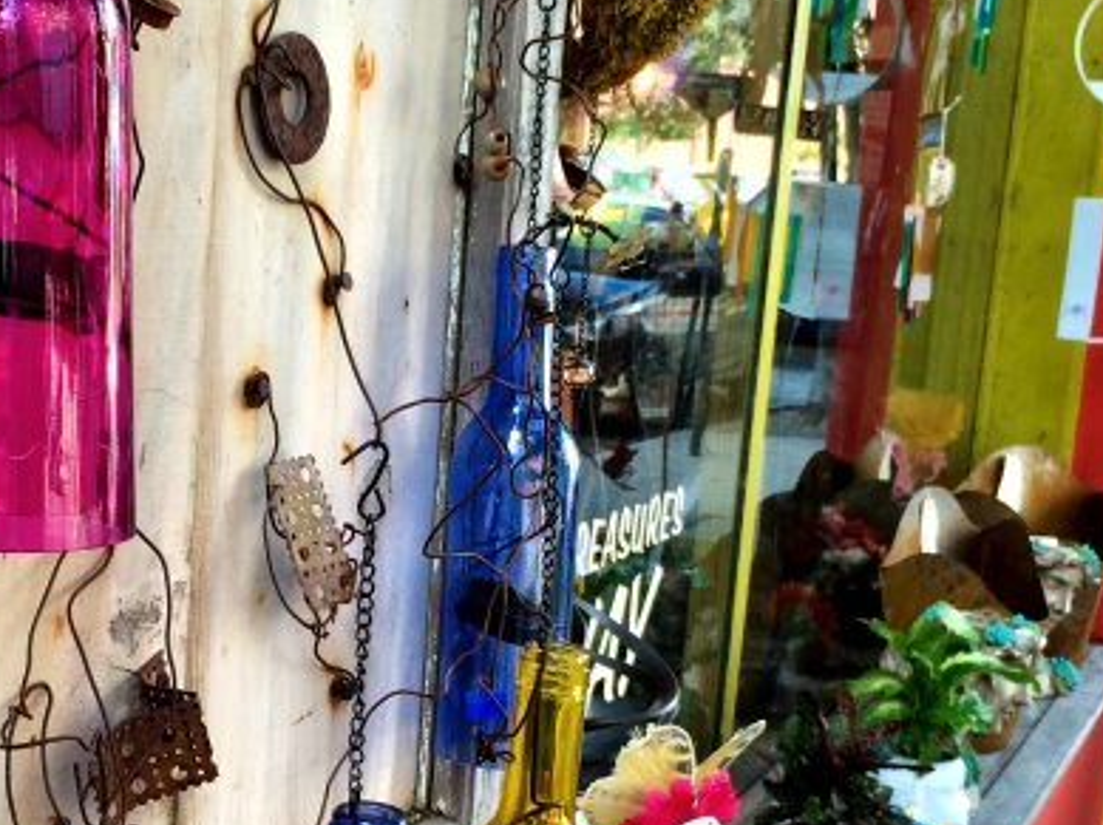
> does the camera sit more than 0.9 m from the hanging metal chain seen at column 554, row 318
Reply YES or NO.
YES
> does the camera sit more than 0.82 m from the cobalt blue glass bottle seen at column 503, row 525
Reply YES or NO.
YES
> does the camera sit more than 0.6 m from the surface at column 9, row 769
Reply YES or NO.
YES
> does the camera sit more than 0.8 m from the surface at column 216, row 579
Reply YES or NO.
YES
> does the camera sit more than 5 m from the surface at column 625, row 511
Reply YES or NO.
NO
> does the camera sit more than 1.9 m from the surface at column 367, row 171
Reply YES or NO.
NO
